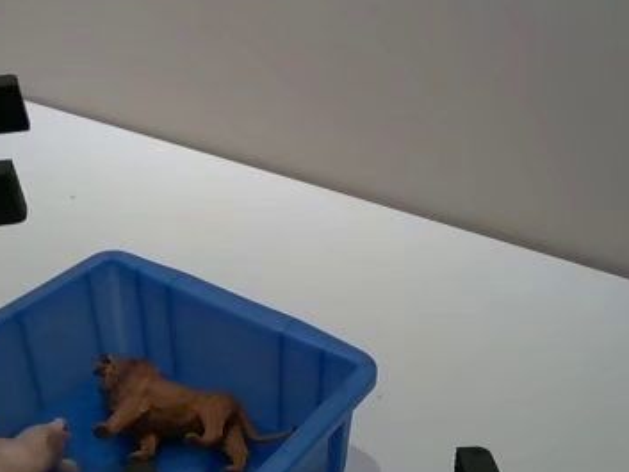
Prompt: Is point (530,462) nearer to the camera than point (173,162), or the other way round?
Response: point (530,462)

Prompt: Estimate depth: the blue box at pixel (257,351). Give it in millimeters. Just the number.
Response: 357

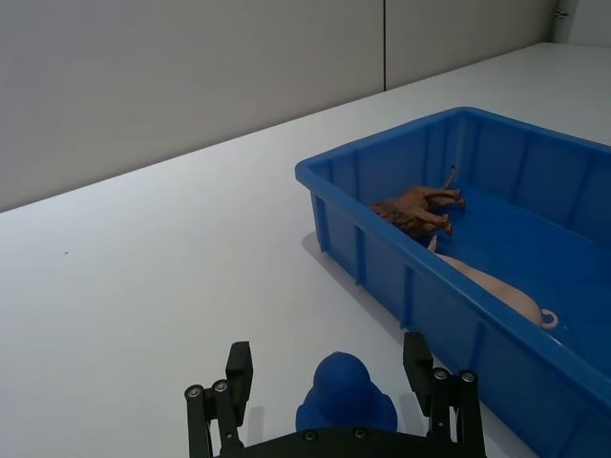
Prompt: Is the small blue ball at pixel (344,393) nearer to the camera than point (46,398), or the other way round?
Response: small blue ball at pixel (344,393)

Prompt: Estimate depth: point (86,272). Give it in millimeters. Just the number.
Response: 302

